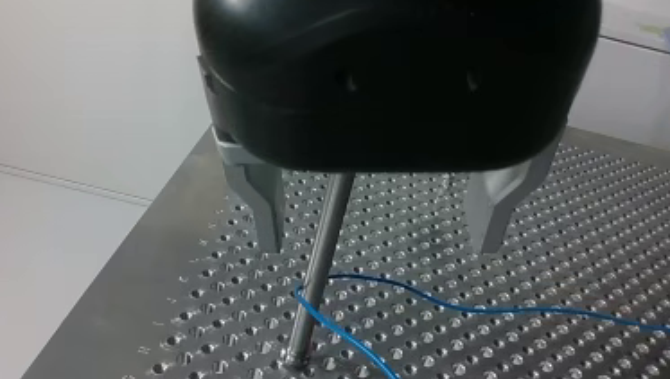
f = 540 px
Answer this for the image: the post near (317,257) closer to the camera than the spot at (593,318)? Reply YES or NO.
YES

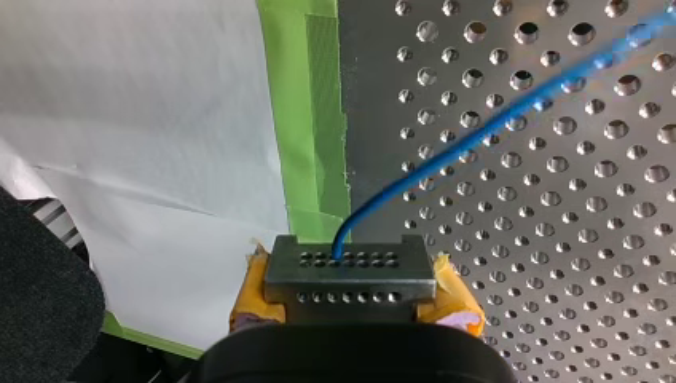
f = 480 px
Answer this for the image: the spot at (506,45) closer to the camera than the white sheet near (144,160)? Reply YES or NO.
YES

